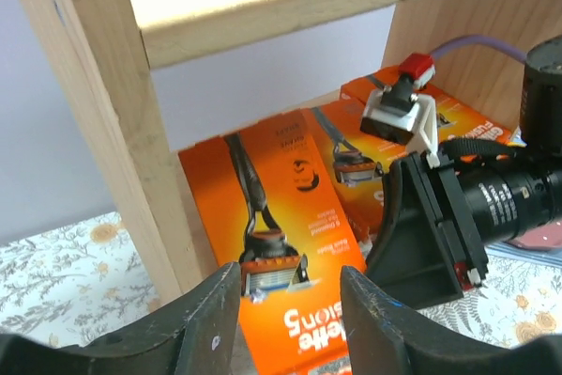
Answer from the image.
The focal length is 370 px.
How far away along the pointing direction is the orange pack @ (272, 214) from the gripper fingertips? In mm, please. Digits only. 94
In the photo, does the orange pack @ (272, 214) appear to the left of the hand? Yes.
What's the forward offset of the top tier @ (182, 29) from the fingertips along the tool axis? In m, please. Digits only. 0.043
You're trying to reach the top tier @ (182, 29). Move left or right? left
